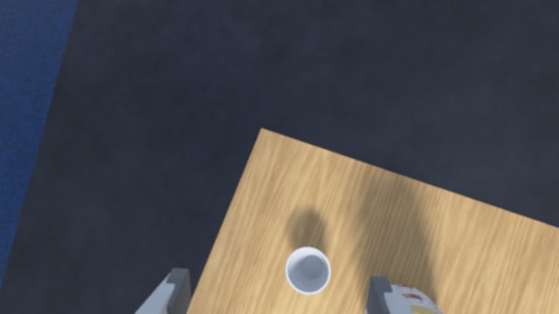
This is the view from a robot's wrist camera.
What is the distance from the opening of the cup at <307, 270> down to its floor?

0.034 m.

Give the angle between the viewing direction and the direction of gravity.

18 deg.

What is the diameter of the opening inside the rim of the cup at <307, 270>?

0.042 m.

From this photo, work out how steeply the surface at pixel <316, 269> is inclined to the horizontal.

0 deg.

